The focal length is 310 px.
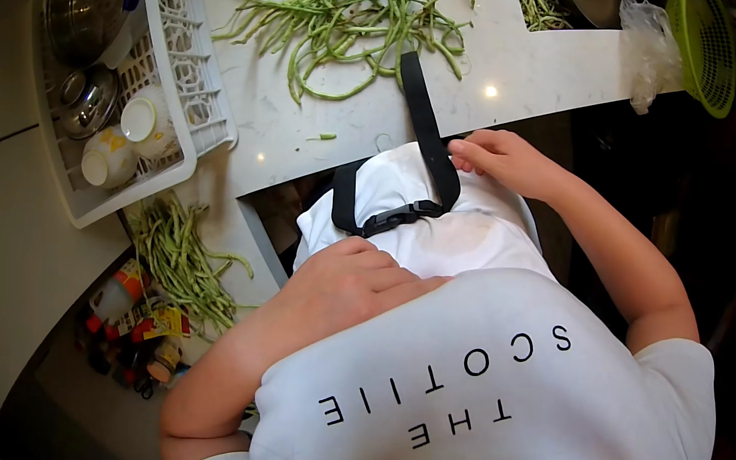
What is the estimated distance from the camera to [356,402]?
0.153 metres

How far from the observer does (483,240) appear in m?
0.276

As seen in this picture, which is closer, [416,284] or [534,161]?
[416,284]

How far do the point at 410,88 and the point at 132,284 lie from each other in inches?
25.95

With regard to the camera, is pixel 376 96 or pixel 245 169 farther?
pixel 245 169

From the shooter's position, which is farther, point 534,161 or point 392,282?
point 534,161

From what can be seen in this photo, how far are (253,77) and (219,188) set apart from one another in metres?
0.202

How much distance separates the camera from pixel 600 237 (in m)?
0.263

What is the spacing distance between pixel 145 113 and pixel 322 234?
295 mm

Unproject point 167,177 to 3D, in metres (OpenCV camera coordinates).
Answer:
(-0.252, -0.059, 0.321)

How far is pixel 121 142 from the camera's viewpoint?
0.379m

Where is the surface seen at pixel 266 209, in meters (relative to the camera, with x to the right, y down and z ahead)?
(-0.330, -0.062, 0.959)

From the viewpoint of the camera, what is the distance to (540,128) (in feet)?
3.610

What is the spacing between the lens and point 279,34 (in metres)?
0.378

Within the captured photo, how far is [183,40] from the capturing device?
0.347m

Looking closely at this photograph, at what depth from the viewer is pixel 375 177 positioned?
1.241 feet

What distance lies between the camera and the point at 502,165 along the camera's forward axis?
288mm

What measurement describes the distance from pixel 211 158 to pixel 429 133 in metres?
0.364

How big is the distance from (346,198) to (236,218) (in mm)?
266

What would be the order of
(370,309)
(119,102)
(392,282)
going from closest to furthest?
(370,309)
(392,282)
(119,102)

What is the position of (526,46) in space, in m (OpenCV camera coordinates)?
(0.258, -0.293, 0.382)

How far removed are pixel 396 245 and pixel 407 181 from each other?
0.098 metres

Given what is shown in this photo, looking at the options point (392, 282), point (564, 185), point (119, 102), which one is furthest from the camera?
point (119, 102)
